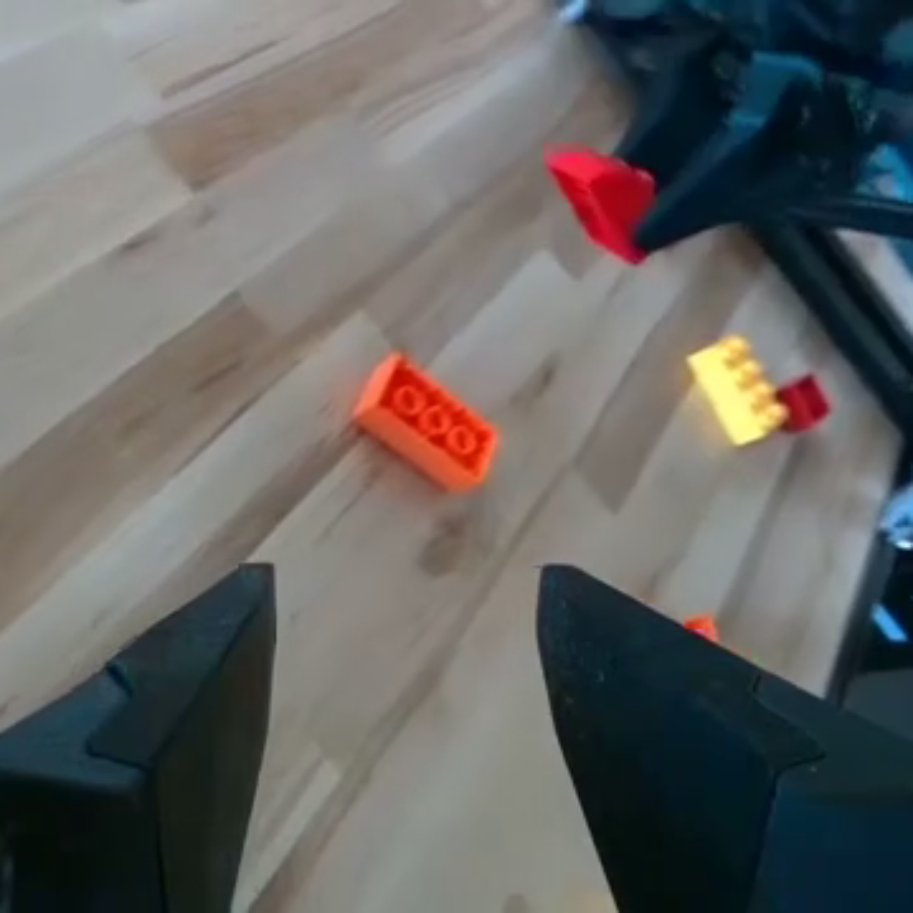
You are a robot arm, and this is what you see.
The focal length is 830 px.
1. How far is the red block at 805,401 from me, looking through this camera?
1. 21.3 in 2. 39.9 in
1
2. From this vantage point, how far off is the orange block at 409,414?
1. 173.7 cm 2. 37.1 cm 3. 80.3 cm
2
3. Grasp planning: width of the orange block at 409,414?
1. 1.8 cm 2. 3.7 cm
2
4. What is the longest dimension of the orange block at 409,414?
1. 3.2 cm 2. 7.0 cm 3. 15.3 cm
2
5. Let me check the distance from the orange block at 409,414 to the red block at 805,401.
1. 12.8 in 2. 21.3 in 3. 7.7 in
1
